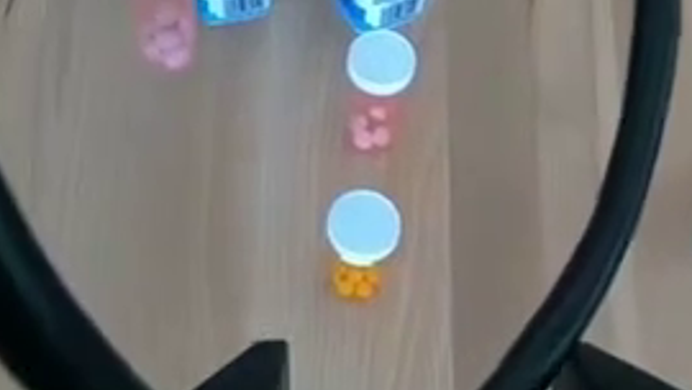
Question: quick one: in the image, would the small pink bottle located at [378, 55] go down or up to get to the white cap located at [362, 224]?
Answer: Down.

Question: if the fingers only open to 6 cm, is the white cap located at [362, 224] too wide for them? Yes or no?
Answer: No.

